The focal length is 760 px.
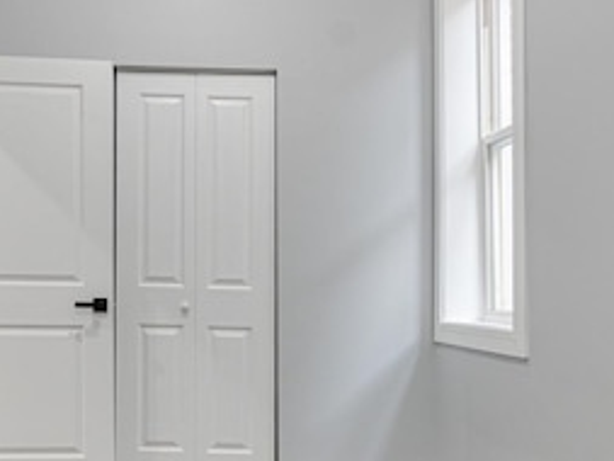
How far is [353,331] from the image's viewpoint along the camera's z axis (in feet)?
11.9

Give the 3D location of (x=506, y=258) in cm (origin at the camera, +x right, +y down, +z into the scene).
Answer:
(79, 13, 348)

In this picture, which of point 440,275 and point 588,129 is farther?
point 440,275

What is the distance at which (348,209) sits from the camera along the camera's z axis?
3687 mm

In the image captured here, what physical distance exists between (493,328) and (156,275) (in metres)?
1.43

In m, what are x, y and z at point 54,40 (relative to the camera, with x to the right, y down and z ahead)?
(-1.16, -0.88, 3.46)

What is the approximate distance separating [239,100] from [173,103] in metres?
0.30

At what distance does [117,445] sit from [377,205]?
163cm

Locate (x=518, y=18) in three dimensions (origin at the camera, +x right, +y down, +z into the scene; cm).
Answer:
(68, -71, 298)

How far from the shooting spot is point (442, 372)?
3586 millimetres

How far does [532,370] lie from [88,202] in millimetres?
1871

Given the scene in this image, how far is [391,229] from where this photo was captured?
12.2 ft

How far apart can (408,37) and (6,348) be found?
2315 mm

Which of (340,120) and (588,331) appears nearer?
(588,331)

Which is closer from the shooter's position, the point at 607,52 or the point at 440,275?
the point at 607,52

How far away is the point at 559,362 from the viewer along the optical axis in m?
2.60

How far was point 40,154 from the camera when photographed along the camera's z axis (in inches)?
129

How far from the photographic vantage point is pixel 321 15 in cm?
376

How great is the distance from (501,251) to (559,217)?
863mm

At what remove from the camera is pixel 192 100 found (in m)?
3.60

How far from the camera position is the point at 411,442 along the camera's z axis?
143 inches
